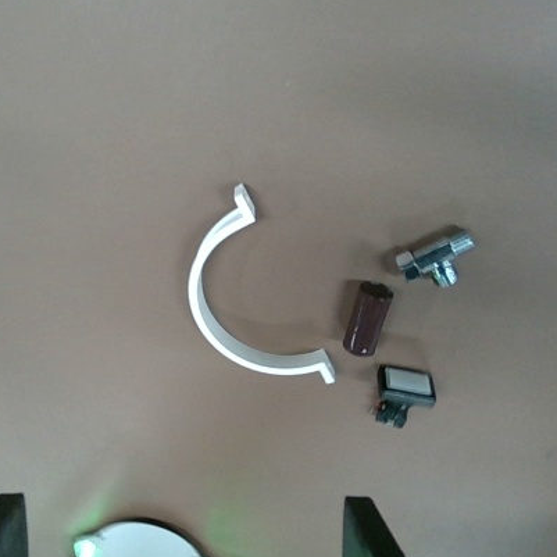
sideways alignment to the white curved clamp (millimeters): right 62
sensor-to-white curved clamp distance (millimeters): 509
